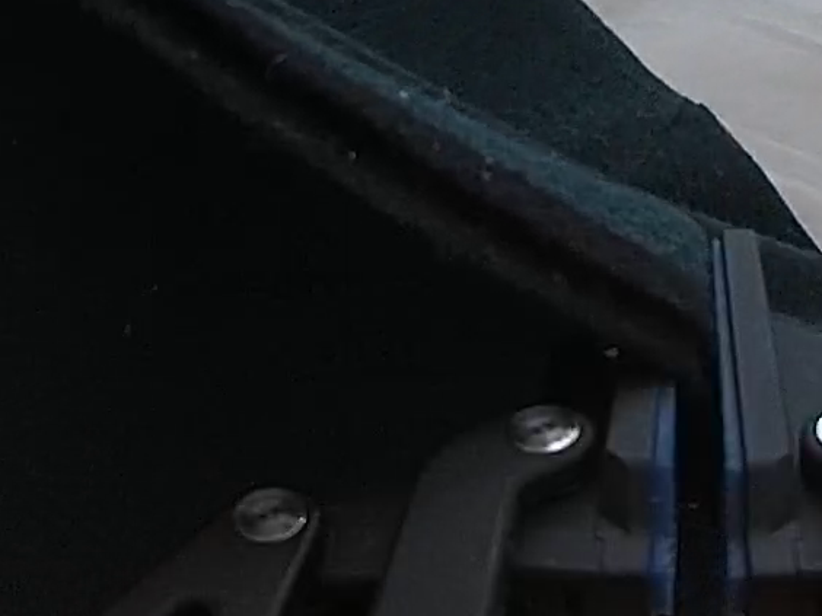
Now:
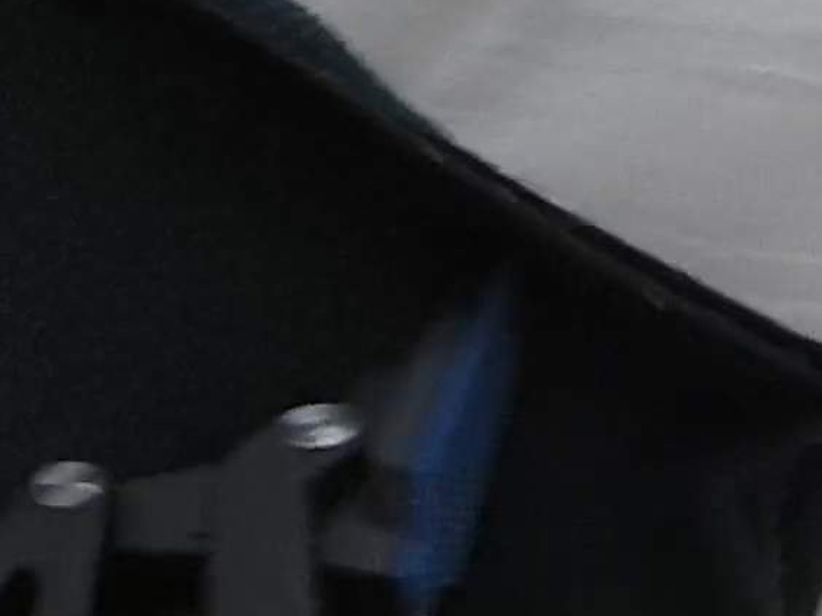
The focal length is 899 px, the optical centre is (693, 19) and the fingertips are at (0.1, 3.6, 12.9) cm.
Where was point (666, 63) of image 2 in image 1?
[730, 13]
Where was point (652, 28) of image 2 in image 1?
out of view
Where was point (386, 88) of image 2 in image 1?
out of view
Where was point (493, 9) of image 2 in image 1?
out of view
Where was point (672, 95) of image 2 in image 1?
[732, 34]
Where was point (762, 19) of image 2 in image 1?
[799, 0]
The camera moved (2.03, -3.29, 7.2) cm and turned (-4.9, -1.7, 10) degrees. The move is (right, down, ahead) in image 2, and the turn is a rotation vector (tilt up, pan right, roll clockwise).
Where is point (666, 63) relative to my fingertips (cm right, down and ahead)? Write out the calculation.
Same point in image 1: (730, 13)
Lens distortion: small
Without the rotation = (730, 13) rotated by (4.9, 1.7, -10) degrees = (749, -73)
Parallax in y = -73 - 63 = -136 px
Pixels from centre = -73 - 19 = -92 px
Depth = (focal length * move down - pixels from centre * move ahead) / parallax = (899 * (-3.29) - (-92) * 7.2) / (-136) = (-2957.71 - (-662.4)) / (-136) = -2295.31 / (-136) = 16.9 cm
Right of the camera = (x - centre x) * depth / focal length = (666 - 693) * 16.9 / 899 = -0.5 cm
Down from the camera = (y - centre y) * depth / focal length = (63 - 19) * 16.9 / 899 = 0.8 cm
Offset = (right, down, depth) - fingertips = (-0.5, 0.8, 16.9) - (0.1, 3.6, 12.9) = (-0.6, -2.8, 4.0) cm
Is that point where the fingertips would close? no
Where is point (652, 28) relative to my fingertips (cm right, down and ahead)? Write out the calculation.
Same point in image 1: out of view, so can't triangulate
Estimated depth ≈ 17.1 cm
Right of the camera = (x - centre x) * depth / focal length = (652 - 693) * 17.1 / 899 = -0.8 cm
Down from the camera = (y - centre y) * depth / focal length = (28 - 19) * 17.1 / 899 = 0.2 cm
Offset = (right, down, depth) - fingertips = (-0.8, 0.2, 17.1) - (0.1, 3.6, 12.9) = (-0.9, -3.4, 4.2) cm
Is that point where the fingertips would close? no
